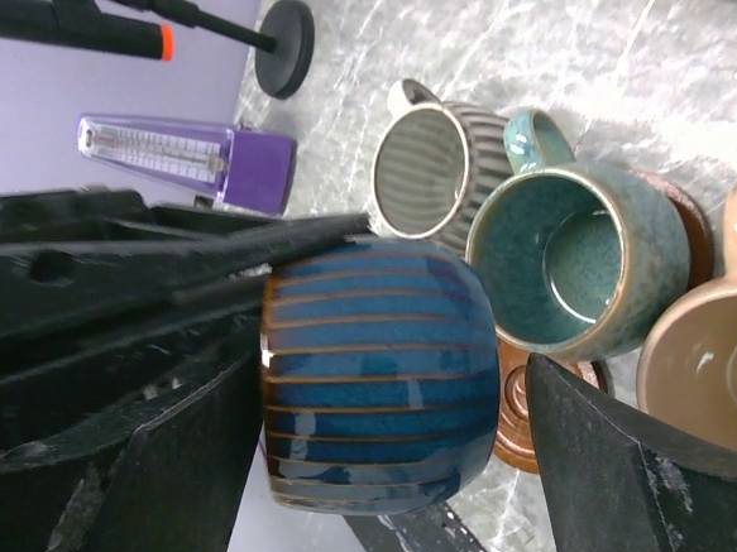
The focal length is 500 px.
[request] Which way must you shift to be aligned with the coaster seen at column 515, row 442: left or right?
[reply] I'd say right.
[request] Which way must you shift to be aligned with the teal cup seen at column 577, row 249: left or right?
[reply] I'd say right.
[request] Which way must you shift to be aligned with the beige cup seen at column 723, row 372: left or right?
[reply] I'd say right.
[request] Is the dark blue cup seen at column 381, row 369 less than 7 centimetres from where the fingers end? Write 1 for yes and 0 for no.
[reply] 1
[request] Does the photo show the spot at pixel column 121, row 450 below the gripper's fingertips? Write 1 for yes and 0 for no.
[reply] 1.
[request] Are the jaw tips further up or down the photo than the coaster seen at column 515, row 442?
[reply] The jaw tips are further up in the photo.
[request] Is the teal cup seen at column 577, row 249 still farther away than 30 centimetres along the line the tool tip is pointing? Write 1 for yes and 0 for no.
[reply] 0
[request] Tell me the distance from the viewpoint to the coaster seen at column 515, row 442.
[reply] Its depth is about 35.6 centimetres.
